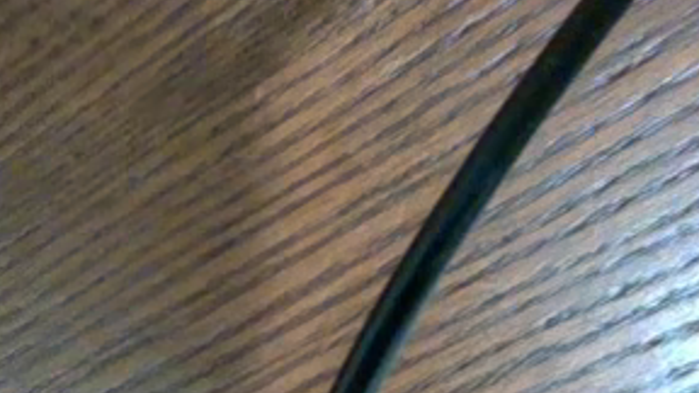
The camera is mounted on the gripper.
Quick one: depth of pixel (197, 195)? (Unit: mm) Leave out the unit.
89
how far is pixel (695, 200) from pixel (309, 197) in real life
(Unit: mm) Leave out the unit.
41
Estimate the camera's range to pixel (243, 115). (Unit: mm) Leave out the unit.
87
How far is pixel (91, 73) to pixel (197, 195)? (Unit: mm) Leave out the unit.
18
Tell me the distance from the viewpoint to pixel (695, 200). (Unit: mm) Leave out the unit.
88
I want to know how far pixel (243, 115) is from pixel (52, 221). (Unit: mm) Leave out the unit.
26
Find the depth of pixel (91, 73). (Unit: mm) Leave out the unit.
87
